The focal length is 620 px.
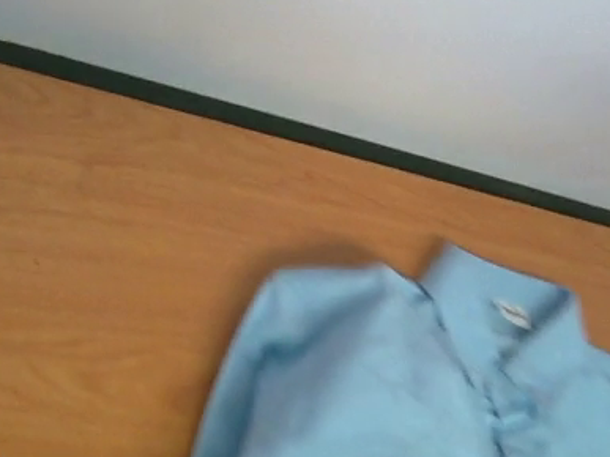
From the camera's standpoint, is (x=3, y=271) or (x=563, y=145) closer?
(x=3, y=271)

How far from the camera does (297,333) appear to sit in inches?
15.30

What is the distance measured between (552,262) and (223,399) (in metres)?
0.335

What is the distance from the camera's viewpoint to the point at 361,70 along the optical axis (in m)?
0.460

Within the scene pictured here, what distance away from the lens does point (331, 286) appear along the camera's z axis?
0.414 metres

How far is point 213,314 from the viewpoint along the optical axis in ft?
1.289

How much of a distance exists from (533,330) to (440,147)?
0.176 meters

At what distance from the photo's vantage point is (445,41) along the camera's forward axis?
1.422 feet

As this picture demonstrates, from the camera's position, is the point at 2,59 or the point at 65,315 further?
the point at 2,59

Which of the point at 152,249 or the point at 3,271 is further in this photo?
the point at 152,249

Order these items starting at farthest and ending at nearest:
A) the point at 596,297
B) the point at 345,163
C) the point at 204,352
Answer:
1. the point at 596,297
2. the point at 345,163
3. the point at 204,352

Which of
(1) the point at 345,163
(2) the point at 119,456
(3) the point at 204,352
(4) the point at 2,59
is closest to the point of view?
(2) the point at 119,456

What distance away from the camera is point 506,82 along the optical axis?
1.544ft

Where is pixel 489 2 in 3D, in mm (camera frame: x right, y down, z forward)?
(118, -143, 402)

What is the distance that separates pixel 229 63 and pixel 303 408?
0.251 meters

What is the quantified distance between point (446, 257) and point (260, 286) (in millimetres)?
158

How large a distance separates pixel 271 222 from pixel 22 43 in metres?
0.210

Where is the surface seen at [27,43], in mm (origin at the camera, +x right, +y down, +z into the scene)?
(-190, -126, 439)

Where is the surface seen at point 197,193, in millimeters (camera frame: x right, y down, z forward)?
(-73, -23, 429)

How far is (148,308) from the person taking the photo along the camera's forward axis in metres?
0.378

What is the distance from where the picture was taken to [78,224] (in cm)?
38.5

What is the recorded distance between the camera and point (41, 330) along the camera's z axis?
34.7cm

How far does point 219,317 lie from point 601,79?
0.331 meters
